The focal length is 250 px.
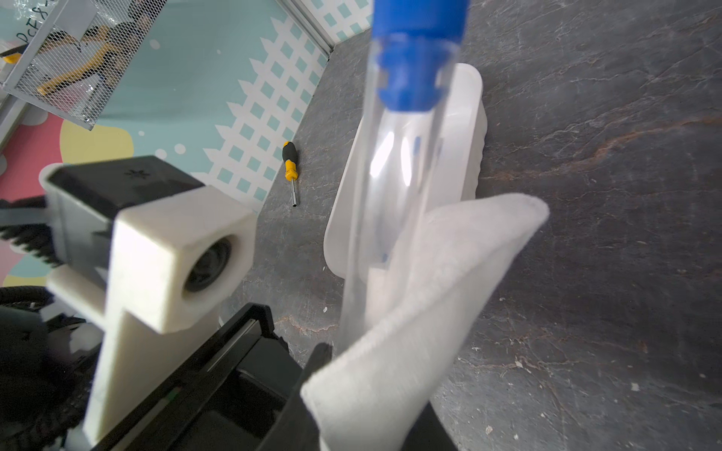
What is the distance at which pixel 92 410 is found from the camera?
0.267 ft

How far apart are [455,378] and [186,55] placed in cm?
73.4

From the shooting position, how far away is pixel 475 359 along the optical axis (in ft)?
0.752

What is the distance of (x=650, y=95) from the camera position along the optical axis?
0.214 meters

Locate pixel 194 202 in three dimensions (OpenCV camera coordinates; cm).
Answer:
(-4.9, -0.4, 7.7)

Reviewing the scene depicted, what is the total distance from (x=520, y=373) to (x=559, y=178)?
0.544 ft

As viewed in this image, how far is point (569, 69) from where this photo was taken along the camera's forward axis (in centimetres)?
26.5

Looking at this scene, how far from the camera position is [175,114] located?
0.557 metres

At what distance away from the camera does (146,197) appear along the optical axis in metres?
0.071

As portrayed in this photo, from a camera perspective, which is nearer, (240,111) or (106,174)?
(106,174)

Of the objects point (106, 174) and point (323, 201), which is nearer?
point (106, 174)

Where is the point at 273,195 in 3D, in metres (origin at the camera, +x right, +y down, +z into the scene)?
(-0.199, -0.051, 0.617)

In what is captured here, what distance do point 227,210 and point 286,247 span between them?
0.431 metres

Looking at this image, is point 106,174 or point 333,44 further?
point 333,44

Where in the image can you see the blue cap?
(416, 59)

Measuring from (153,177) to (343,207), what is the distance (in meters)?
0.263

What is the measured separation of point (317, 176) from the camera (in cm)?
51.7

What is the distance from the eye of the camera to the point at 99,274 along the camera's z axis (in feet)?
0.237
